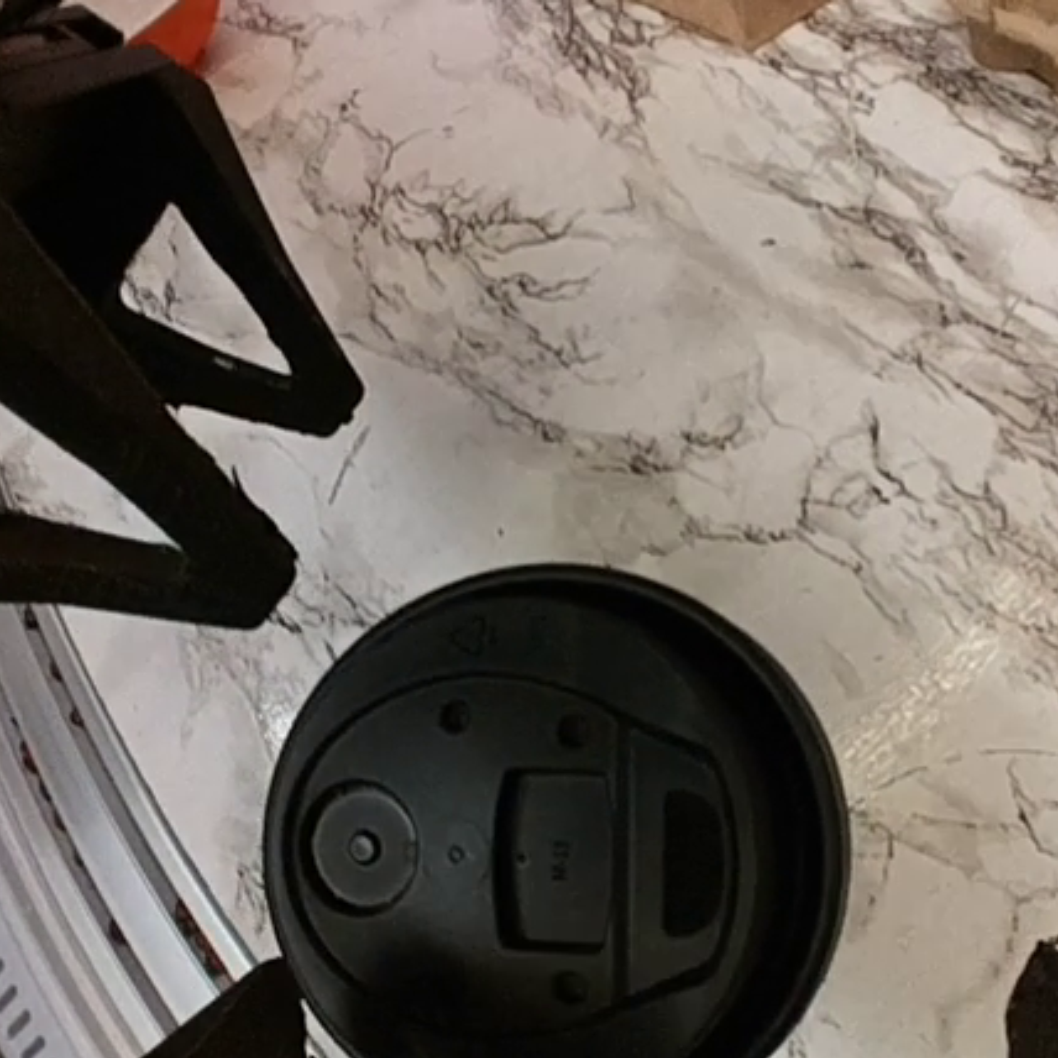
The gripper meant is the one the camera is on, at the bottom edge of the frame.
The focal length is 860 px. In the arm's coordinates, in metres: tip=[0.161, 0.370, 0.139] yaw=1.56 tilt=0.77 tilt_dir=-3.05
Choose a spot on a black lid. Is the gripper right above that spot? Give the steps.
Black lid: pixel (557, 841)
Going straight down, the gripper lands at: (665, 1006)
Offset right in the image ≈ -0.014 m
Offset up in the image ≈ 0.022 m
Image right, in the arm's axes = (cos(yaw), sin(yaw)) = (cos(1.56), sin(1.56)) = (0.011, 1.000)
Image up, in the arm's axes = (-sin(yaw), cos(yaw)) = (-1.000, 0.011)
Move = offset right × image right + offset up × image up = -0.014 × (0.011, 1.000) + 0.022 × (-1.000, 0.011) = (-0.022, -0.014) m
New position = tip + move = (0.161, 0.370) + (-0.022, -0.014) = (0.139, 0.356) m
Distance to move = √((-0.022)² + (-0.014)²) = 0.026 m
Lined up (within 0.02 m)? 0.026 ≥ 0.02, so no
